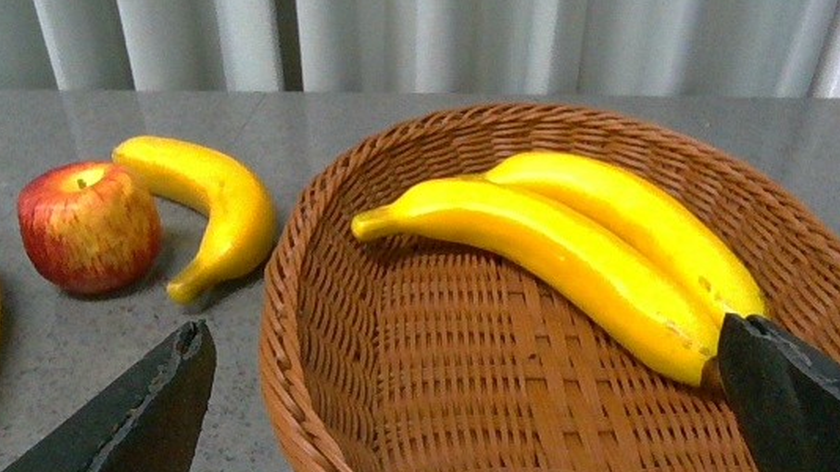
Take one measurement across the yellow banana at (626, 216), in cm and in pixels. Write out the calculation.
Physical span: about 16.5 cm
Endpoints: (525, 152), (765, 305)
Apparent span = sqrt((765 - 525)^2 + (305 - 152)^2) = 285 px
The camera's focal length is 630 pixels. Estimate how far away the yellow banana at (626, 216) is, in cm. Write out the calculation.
Distance from the camera = focal length * physical span / apparent span = 630 * 16.5 / 285 = 36.5 cm
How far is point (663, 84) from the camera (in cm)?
64.1
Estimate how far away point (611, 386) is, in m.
0.287
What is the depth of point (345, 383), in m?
0.267
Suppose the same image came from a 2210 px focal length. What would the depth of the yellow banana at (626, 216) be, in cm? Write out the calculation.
Distance from the camera = focal length * physical span / apparent span = 2210 * 16.5 / 285 = 127.9 cm
